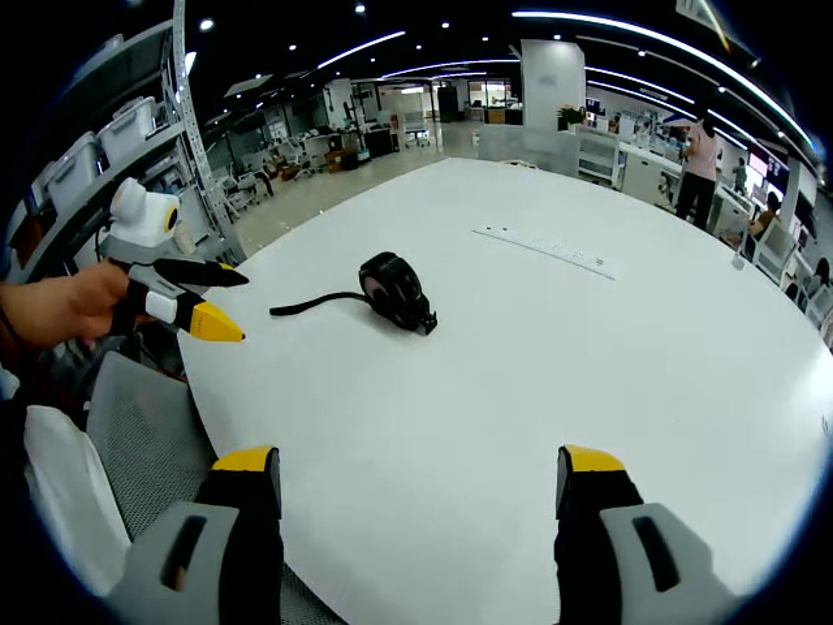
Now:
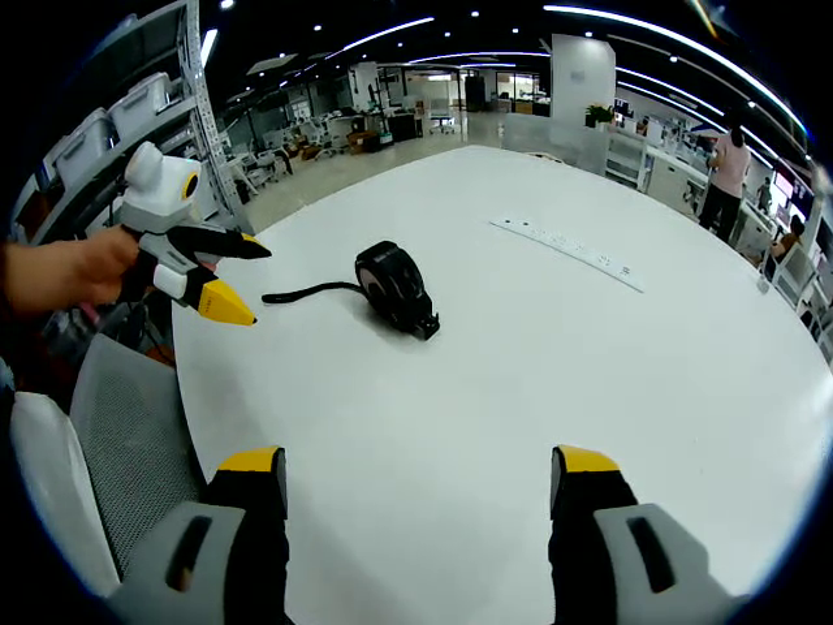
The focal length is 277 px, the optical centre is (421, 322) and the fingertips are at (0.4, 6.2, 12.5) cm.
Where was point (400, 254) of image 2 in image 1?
[400, 262]
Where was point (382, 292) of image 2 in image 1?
[386, 296]
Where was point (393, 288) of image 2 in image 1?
[397, 291]
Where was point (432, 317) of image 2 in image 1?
[430, 314]
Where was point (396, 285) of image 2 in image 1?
[399, 289]
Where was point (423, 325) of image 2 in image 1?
[423, 322]
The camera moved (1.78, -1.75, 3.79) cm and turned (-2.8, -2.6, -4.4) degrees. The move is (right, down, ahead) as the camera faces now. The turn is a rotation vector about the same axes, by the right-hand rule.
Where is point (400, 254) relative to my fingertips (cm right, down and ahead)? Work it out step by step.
Match in image 1: (400, 262)
Lens distortion: small
Corrected for the turn = (400, 262) rotated by (2.8, 2.6, 4.4) degrees = (418, 247)
Shift in x = 418 − 400 = 18 px
Pixels from centre = 418 − 421 = -3 px
Depth = (focal length × move right − pixels from centre × move ahead) ÷ shift = (277 × 1.78 − (-3) × 3.79) ÷ 18 = (493.06 − (-11.37)) ÷ 18 = 504.43 ÷ 18 = 28.0 cm
Right of the camera ≈ -2.2 cm
Down from the camera ≈ -7.1 cm
Offset = (right, down, depth) − fingertips = (-2.2, -7.1, 28.0) − (0.4, 6.2, 12.5) = (-2.6, -13.3, 15.5) cm
Between the fingers? no
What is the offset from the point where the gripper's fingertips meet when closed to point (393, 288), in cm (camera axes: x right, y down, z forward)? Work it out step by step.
Match in image 1: (397, 291)
Lens distortion: small
Corrected for the turn = (397, 291) rotated by (2.8, 2.6, 4.4) degrees = (412, 276)
Shift in x = 412 − 393 = 19 px
Pixels from centre = 412 − 421 = -9 px
Depth = (focal length × move right − pixels from centre × move ahead) ÷ shift = (277 × 1.78 − (-9) × 3.79) ÷ 19 = (493.06 − (-34.11)) ÷ 19 = 527.17 ÷ 19 = 27.7 cm
Right of the camera = (x − centre x) × depth ÷ focal length = (393 − 421) × 27.7 ÷ 277 = -2.8 cm
Down from the camera = (y − centre y) × depth ÷ focal length = (288 − 322) × 27.7 ÷ 277 = -3.4 cm
Offset = (right, down, depth) − fingertips = (-2.8, -3.4, 27.7) − (0.4, 6.2, 12.5) = (-3.2, -9.6, 15.2) cm
Between the fingers? no
